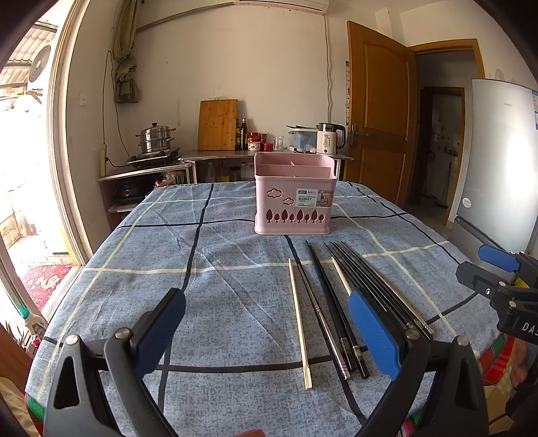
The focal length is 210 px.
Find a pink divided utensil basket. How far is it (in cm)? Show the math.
Location: (296, 185)
Endpoints: (256, 193), (333, 193)
Apparent size = 333 - 256 = 77 px
Physical size ≈ 13.7 cm
Distance = focal length * physical size / apparent size = 210 * 13.7 / 77 = 37.4 cm
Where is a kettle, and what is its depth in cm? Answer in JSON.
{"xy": [328, 137], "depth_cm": 125.6}
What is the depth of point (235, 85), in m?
1.374
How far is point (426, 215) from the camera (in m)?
2.374
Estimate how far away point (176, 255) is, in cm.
30.8
